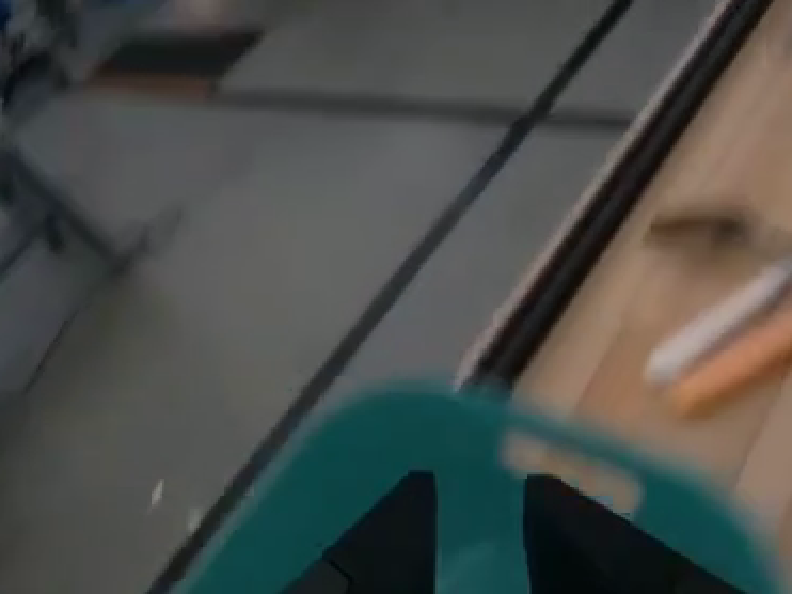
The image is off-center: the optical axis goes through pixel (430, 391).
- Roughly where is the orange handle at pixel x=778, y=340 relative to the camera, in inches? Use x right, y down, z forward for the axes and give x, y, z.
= (6.9, -1.0, 13.7)
